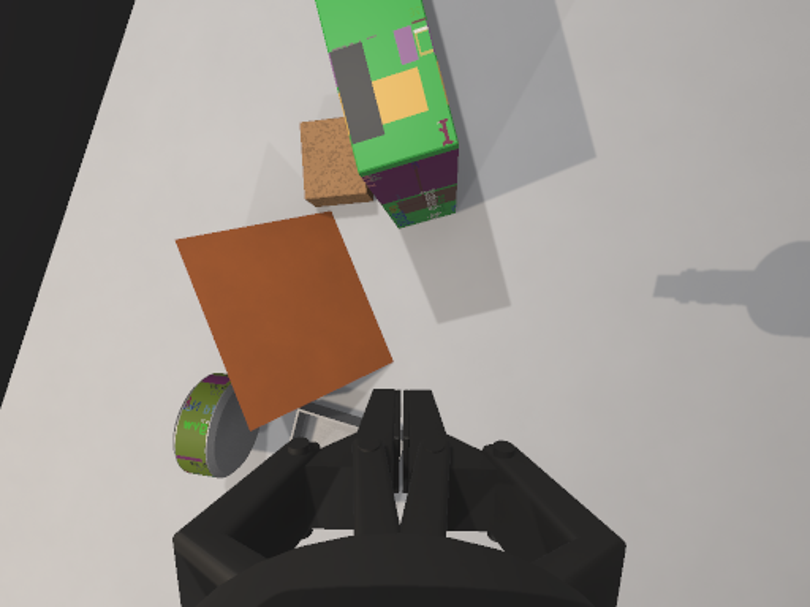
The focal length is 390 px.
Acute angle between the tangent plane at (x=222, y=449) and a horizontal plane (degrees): 89 degrees
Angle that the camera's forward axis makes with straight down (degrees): 7 degrees
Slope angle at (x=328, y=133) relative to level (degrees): 0 degrees
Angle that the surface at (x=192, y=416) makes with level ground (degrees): 24 degrees
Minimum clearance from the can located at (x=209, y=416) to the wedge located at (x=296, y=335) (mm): 17 mm
